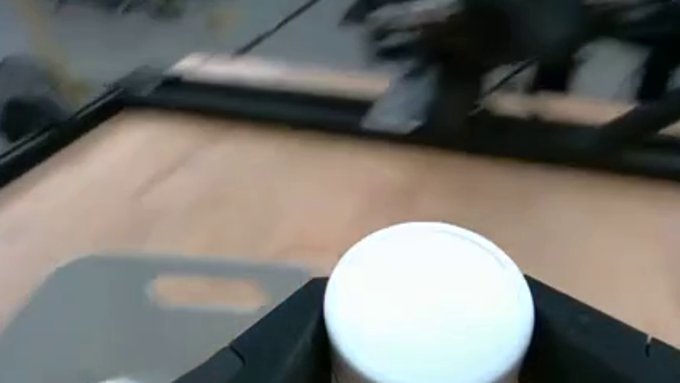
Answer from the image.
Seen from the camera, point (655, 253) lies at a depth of 362 millimetres.
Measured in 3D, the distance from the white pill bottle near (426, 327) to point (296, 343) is 20 millimetres.
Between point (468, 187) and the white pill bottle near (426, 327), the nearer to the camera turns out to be the white pill bottle near (426, 327).
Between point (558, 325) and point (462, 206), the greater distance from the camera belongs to point (462, 206).
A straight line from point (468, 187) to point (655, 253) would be 148 millimetres long.
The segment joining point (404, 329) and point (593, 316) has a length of 30 millimetres.
